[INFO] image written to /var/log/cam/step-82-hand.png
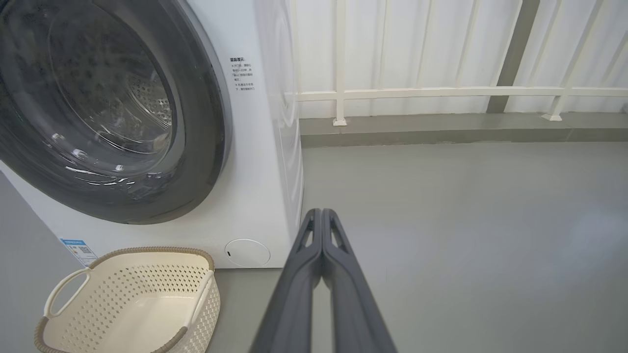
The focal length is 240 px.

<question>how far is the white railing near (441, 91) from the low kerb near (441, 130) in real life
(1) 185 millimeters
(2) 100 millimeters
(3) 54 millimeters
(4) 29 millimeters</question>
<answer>1</answer>
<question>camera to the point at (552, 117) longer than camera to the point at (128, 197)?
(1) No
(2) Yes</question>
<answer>2</answer>
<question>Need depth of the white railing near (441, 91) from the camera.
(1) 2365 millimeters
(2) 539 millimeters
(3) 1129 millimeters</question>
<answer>3</answer>
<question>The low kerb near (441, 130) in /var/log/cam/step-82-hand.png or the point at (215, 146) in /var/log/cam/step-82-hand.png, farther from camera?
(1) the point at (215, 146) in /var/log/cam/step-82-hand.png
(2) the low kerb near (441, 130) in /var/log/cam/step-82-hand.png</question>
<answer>2</answer>
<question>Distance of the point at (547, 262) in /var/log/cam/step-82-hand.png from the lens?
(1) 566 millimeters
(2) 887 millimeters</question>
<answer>1</answer>
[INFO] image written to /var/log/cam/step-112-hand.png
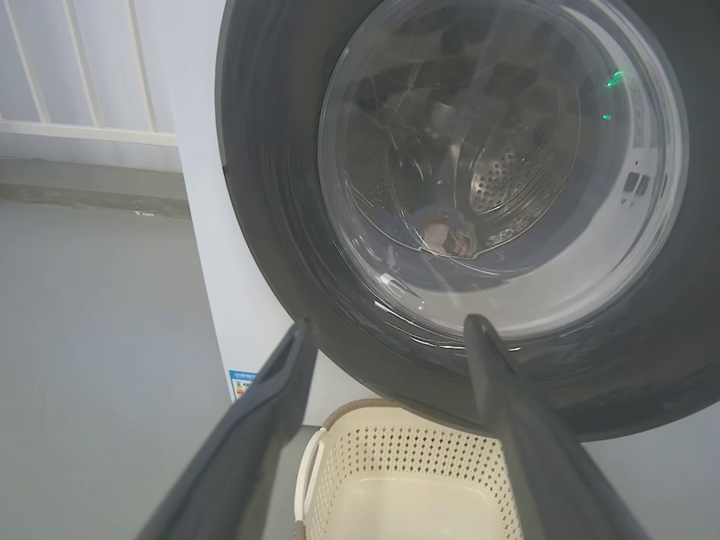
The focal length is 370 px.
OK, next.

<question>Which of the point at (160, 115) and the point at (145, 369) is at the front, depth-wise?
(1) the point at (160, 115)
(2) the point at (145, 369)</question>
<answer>2</answer>
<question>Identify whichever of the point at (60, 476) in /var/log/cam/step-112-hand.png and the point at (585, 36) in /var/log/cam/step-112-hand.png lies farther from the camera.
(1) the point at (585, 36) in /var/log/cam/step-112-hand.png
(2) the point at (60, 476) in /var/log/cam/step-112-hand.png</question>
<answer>2</answer>
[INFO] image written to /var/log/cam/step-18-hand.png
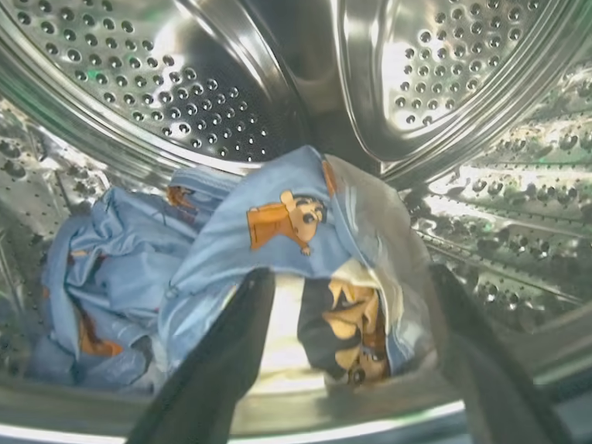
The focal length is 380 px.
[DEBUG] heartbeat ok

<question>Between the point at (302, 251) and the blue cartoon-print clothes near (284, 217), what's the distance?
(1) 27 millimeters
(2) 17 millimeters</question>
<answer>1</answer>
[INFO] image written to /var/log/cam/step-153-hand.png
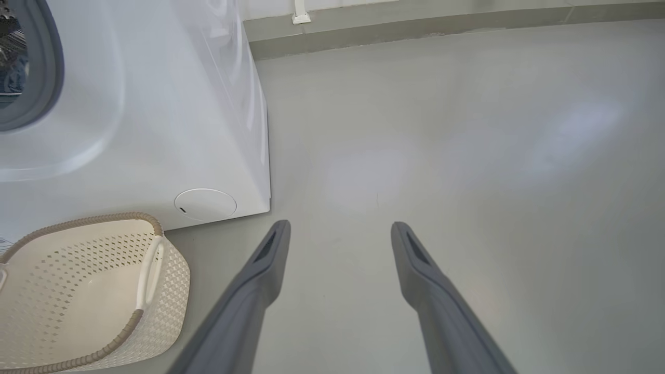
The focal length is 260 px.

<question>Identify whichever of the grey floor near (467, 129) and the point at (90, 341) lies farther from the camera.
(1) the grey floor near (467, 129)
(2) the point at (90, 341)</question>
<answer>1</answer>
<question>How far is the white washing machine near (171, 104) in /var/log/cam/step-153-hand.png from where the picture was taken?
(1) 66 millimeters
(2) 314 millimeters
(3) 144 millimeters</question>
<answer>2</answer>
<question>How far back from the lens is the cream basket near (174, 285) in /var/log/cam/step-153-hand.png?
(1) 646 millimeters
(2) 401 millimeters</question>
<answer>2</answer>
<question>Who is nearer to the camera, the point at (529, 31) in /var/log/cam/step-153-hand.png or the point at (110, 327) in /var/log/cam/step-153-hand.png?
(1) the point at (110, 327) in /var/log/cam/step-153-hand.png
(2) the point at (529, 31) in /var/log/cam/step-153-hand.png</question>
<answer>1</answer>
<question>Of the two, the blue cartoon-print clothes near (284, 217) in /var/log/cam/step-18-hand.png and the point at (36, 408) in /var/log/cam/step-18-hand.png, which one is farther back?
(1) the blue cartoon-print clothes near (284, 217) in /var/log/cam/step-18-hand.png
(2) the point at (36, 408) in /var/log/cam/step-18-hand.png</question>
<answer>1</answer>
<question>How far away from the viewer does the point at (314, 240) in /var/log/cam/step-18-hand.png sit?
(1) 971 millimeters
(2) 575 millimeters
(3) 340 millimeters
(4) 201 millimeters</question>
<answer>4</answer>
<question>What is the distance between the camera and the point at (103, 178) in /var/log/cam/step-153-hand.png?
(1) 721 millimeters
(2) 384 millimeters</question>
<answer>2</answer>
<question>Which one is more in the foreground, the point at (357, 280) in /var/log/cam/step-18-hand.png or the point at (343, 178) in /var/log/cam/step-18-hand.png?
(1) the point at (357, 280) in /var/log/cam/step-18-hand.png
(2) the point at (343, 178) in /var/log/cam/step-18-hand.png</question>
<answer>1</answer>
